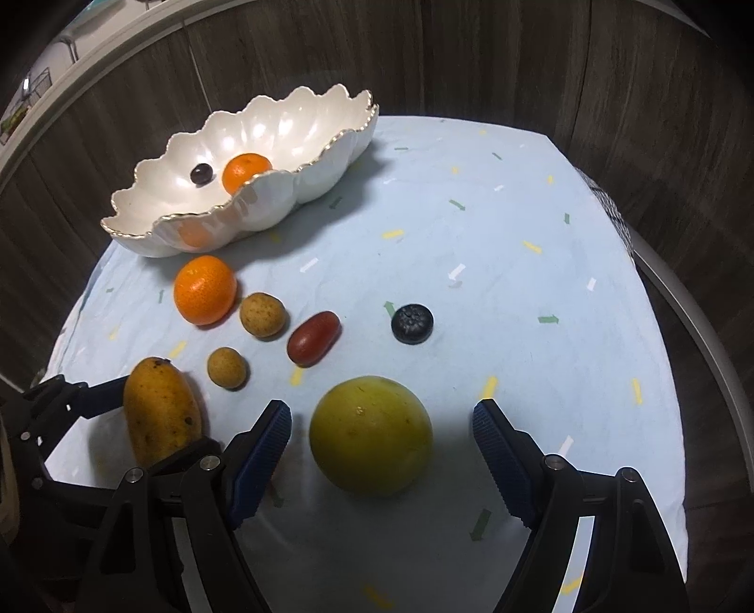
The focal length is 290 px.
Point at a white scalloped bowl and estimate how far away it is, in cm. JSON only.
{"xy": [310, 135], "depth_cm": 27.8}
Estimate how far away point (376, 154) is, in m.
0.263
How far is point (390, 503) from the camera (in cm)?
10.8
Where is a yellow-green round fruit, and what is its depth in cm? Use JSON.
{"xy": [226, 367], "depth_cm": 13.4}
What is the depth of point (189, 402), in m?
0.122
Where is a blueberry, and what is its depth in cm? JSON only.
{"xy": [412, 322], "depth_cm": 14.4}
